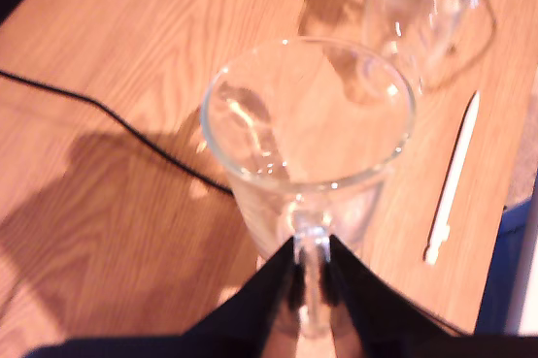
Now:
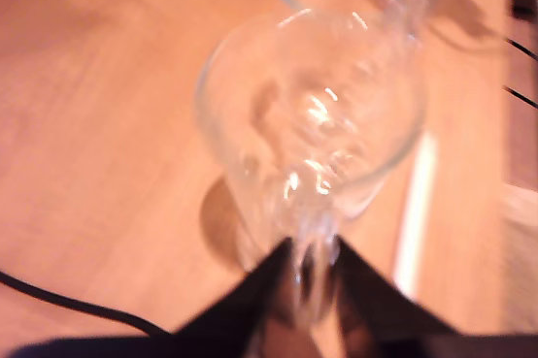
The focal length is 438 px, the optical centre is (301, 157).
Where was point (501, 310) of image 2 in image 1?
[499, 222]
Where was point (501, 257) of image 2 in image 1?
[507, 189]
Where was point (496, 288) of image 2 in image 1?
[499, 208]
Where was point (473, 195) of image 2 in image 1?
[499, 144]
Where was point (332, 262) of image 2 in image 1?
on the gripper
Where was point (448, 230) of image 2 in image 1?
[478, 169]
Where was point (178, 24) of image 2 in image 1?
out of view
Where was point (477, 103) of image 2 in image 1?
[518, 65]
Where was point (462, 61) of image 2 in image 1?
[515, 21]
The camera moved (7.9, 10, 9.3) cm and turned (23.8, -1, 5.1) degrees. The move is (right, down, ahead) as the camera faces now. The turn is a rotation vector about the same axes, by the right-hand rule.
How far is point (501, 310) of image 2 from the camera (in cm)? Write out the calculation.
In image 1: (499, 222)
Lens distortion: small
Corrected for the turn = (499, 222) rotated by (-23.8, 1, -5.1) degrees = (556, 411)
Disparity in y = 411 - 310 = 101 px
Pixels from centre = 411 - 157 = 254 px
Depth = (focal length * move down - pixels from centre * move ahead) / disparity = (438 * 10 - 254 * 9.3) / 101 = (4380 - 2362.2) / 101 = 2017.8 / 101 = 20.0 cm
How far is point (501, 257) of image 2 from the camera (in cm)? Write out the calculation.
In image 1: (507, 189)
Lens distortion: small
Corrected for the turn = (507, 189) rotated by (-23.8, 1, -5.1) degrees = (553, 368)
Disparity in y = 368 - 257 = 111 px
Pixels from centre = 368 - 157 = 211 px
Depth = (focal length * move down - pixels from centre * move ahead) / disparity = (438 * 10 - 211 * 9.3) / 111 = (4380 - 1962.3) / 111 = 2417.7 / 111 = 21.8 cm
